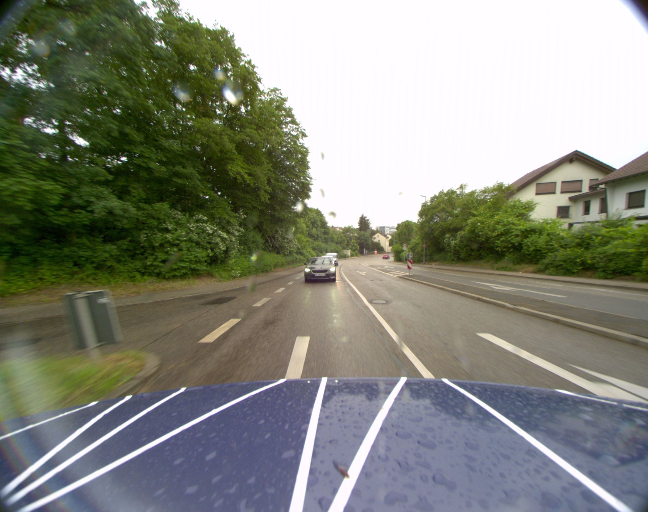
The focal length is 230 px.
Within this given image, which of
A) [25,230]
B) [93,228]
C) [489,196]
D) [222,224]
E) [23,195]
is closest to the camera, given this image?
[23,195]

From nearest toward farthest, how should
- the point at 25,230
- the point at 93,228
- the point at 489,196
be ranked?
the point at 25,230
the point at 93,228
the point at 489,196

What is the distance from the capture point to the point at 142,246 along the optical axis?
36.1 feet

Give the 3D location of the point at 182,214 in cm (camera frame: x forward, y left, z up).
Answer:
(1468, 886, 257)

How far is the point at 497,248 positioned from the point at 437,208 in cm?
1136

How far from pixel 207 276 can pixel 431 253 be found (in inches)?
1183

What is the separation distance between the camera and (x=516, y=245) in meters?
19.2

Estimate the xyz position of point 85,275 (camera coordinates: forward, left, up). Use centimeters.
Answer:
(920, 935, -77)

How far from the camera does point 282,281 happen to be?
51.1ft

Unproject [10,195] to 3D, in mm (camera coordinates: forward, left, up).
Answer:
(6308, 8372, 1606)

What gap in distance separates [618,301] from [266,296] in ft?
40.2

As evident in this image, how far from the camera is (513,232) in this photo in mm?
19079

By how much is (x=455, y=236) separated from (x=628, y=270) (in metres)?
16.3

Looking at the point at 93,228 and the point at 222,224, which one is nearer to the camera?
the point at 93,228

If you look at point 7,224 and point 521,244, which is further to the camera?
point 521,244

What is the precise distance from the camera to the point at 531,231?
57.4 feet

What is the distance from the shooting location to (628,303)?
7333 mm

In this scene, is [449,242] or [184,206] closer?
[184,206]

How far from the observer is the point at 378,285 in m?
12.3

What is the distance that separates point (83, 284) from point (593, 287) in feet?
72.7

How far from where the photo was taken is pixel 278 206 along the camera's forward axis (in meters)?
21.5

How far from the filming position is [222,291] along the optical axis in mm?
11615

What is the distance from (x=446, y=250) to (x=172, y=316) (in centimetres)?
3200
